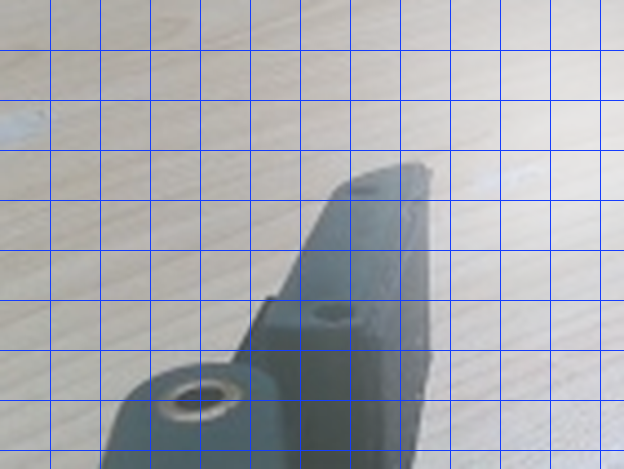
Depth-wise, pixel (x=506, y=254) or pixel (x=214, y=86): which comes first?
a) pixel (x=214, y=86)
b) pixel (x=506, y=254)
b)

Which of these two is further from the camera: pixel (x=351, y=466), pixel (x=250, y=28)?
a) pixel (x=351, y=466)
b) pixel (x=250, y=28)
b)

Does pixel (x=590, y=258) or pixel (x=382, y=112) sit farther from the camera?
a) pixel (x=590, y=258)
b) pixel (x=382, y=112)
b)

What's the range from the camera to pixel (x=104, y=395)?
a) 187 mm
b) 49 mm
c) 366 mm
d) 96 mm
a)

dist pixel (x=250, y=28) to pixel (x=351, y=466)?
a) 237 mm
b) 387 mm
a)

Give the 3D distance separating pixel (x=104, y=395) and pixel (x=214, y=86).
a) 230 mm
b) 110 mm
b)

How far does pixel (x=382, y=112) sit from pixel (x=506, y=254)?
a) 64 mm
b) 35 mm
a)

